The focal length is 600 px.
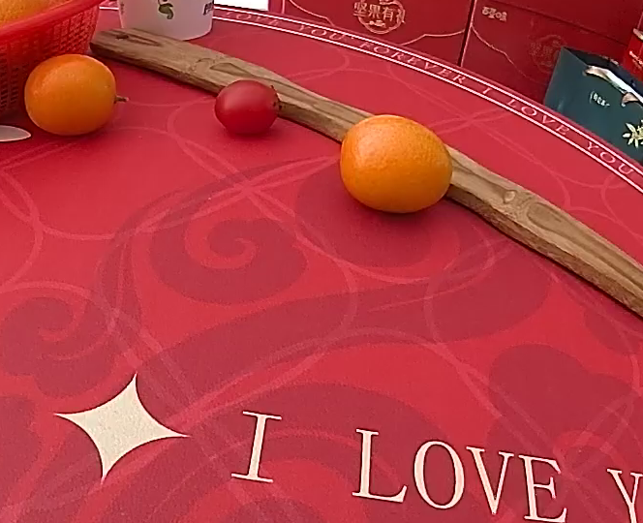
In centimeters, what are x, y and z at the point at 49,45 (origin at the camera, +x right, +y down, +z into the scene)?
(-10.0, -9.1, 20.8)

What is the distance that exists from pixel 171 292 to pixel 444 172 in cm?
9.6

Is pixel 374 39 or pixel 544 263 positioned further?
pixel 374 39

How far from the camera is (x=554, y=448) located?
0.466ft

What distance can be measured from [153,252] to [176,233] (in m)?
0.011

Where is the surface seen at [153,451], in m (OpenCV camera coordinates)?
(-0.036, 0.041, 0.122)

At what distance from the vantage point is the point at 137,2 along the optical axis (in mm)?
290

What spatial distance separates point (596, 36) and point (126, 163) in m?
1.295

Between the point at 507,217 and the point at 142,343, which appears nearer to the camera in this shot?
the point at 142,343

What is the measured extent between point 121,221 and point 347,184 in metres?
0.073

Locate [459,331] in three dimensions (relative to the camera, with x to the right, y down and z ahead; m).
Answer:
(0.040, 0.018, 0.167)

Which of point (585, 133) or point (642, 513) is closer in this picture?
point (642, 513)

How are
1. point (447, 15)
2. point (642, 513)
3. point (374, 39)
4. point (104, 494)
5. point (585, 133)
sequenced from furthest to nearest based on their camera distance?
1. point (447, 15)
2. point (374, 39)
3. point (585, 133)
4. point (642, 513)
5. point (104, 494)

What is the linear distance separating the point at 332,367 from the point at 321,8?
3.933ft

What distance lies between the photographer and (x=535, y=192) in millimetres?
240

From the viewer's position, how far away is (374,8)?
120.3cm

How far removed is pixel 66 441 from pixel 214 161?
12.2cm

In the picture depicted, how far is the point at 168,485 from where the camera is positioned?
116 millimetres

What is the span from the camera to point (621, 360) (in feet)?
0.567

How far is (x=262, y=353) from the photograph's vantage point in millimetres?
148

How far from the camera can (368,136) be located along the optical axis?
0.621 ft

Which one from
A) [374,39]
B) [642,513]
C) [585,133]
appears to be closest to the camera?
[642,513]

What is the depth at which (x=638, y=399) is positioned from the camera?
162 millimetres
